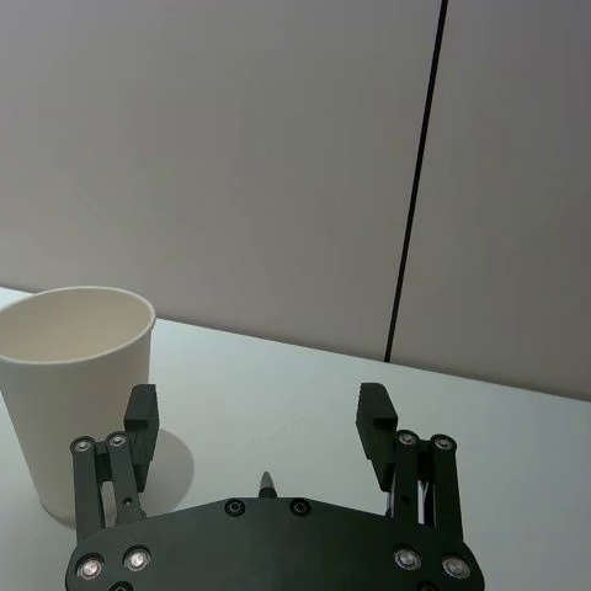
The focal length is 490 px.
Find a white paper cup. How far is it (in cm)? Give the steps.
Position in the image: (68, 387)
Endpoints: (13, 423), (148, 370)
Apparent size = √((148 − 13)² + (423 − 370)²) = 145 px
Physical size ≈ 7.2 cm
Depth = focal length × physical size ÷ apparent size = 490 × 7.2 ÷ 145 = 24.3 cm
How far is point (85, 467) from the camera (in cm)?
14.3
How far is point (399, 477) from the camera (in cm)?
13.9
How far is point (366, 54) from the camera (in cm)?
35.0
